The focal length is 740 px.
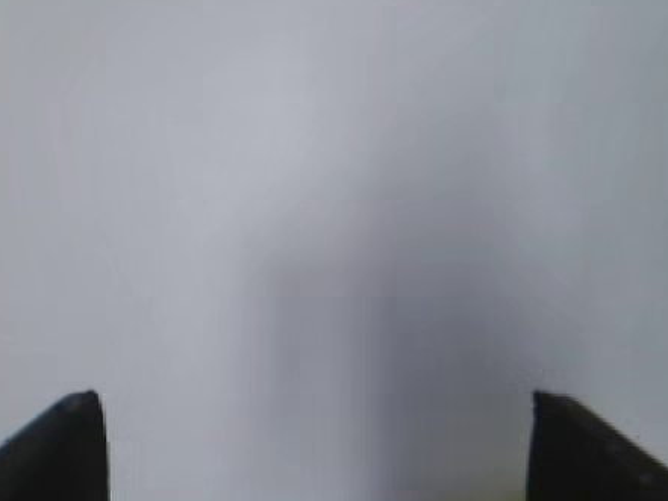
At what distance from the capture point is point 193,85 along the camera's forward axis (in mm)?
339

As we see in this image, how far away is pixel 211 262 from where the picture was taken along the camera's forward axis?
344 mm

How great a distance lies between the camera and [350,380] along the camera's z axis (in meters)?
0.342

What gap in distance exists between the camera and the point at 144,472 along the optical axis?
1.155ft

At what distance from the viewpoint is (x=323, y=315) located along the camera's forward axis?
0.341 metres

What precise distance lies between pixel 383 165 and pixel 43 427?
0.817ft

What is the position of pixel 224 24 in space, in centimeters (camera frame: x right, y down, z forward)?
(-4.9, -10.2, 33.5)

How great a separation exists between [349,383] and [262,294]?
0.057 metres

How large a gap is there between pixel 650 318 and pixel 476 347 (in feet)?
0.246

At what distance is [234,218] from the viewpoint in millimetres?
341

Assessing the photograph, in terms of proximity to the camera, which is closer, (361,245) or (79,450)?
(79,450)

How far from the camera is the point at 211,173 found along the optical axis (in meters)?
0.341

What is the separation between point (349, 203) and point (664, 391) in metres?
0.160

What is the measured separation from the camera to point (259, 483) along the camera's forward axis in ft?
1.142

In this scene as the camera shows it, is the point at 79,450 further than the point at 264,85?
No

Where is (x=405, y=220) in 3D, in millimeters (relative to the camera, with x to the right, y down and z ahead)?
(32, -14, 336)

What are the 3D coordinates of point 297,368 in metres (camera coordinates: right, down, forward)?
(-0.017, 0.055, 0.344)

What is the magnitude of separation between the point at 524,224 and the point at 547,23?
0.285 ft

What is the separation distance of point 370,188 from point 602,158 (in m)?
0.100

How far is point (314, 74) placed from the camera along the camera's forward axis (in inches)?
13.16

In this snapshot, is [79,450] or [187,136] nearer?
[79,450]
